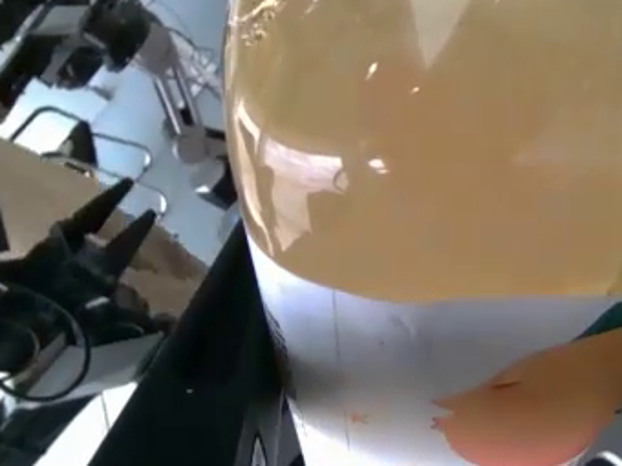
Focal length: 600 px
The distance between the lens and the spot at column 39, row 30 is 53 in.
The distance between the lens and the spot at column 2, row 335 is 22 in.
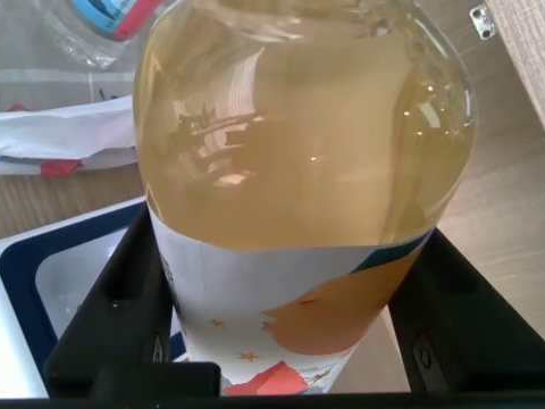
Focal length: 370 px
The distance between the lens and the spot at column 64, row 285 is 8 in.
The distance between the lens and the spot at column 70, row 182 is 9 in.
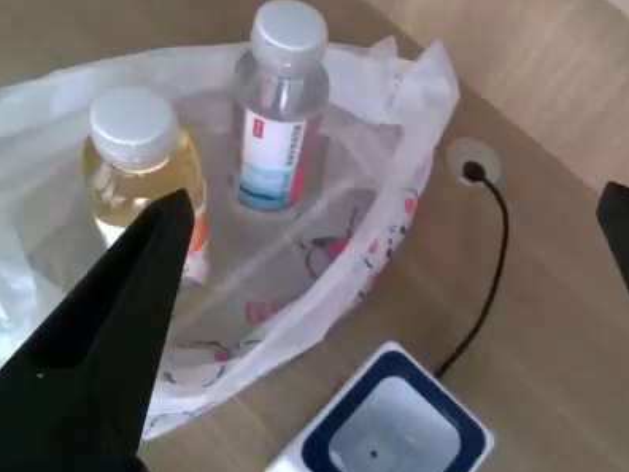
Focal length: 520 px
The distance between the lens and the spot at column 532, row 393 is 16 in.
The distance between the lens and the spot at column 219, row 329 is 16 in.
